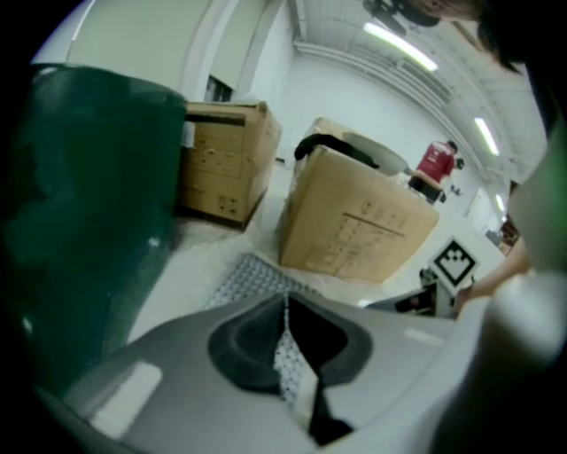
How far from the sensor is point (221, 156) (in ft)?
1.39

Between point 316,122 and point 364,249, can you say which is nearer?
point 364,249

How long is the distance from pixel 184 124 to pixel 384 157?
0.71m

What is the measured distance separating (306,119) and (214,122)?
2857 mm

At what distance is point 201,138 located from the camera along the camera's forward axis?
0.38 meters

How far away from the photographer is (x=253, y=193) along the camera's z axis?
0.62 m

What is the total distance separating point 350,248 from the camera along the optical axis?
1.481ft

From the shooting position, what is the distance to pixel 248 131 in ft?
1.21

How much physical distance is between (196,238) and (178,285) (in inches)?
9.13

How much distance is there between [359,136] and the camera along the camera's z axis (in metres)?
0.36

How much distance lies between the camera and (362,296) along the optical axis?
1.671ft

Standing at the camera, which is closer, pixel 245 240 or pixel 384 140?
pixel 245 240

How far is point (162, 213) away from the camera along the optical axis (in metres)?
0.30

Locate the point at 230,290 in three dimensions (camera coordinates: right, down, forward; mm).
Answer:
(-177, 198, 390)

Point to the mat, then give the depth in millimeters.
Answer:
(244,277), 442 millimeters

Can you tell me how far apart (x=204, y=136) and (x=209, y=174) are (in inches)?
5.64

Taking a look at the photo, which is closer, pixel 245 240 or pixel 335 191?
pixel 335 191

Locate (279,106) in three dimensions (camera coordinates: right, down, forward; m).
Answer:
(-0.137, -2.561, 2.221)
